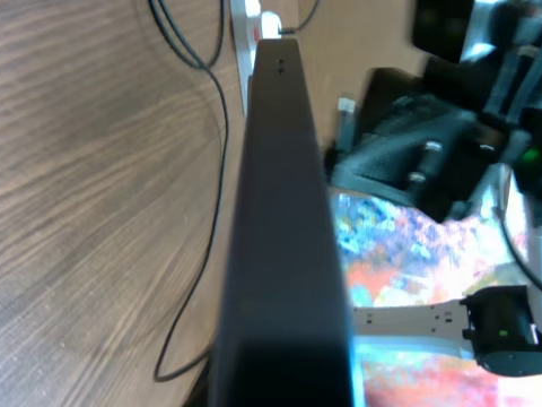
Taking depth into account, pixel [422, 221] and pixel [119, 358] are ninety-three centimetres apart.
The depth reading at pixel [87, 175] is thirty centimetres.
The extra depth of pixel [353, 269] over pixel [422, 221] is sixteen centimetres.
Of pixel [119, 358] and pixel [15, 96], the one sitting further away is pixel [119, 358].
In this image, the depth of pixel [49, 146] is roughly twenty-six centimetres.
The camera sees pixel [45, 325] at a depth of twenty-seven centimetres.
